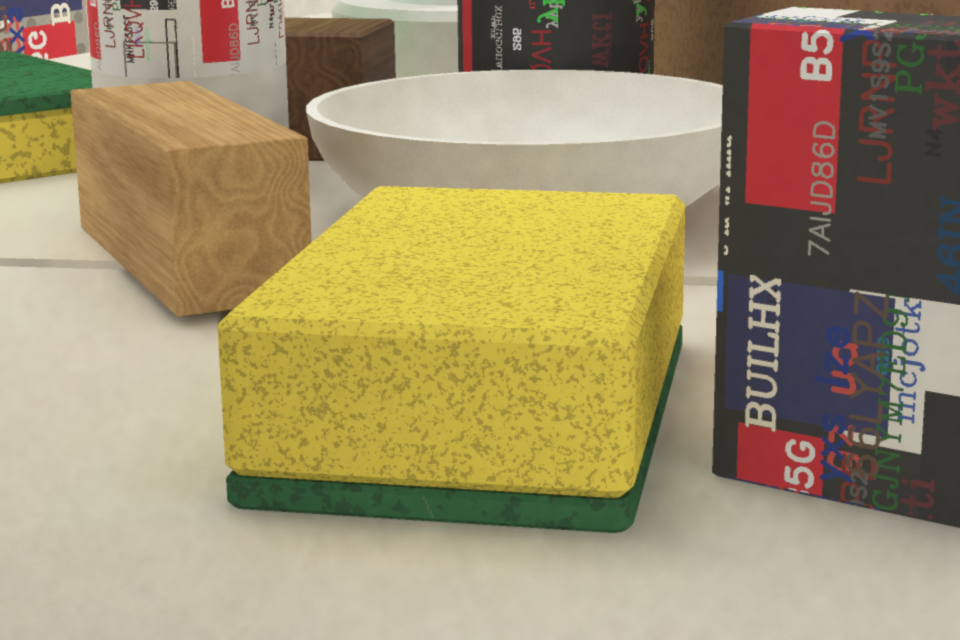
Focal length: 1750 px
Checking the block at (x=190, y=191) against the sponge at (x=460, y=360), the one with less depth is the sponge.
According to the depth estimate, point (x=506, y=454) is 0.295 m from the camera.
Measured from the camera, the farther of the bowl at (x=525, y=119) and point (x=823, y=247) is the bowl at (x=525, y=119).
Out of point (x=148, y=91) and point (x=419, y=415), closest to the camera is point (x=419, y=415).
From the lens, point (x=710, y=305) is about 0.431 m away.
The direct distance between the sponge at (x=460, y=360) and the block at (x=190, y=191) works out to 0.140 m.
